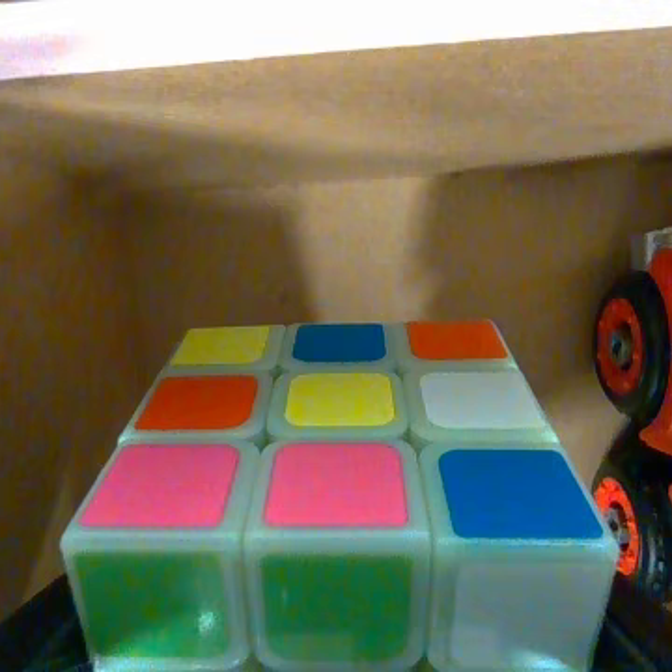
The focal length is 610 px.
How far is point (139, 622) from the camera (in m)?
0.062
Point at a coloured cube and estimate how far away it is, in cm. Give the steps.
Position in the image: (523, 542)
Opposite edges: (433, 558), (616, 555)
Span in the image = √((616 − 433)² + (558 − 555)²) = 183 px
True span ≈ 1.8 cm
Distance from the camera = focal length × true span / span in the image = 610 × 1.8 / 183 = 6.0 cm
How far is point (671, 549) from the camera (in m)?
0.122
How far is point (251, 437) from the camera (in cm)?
7.4
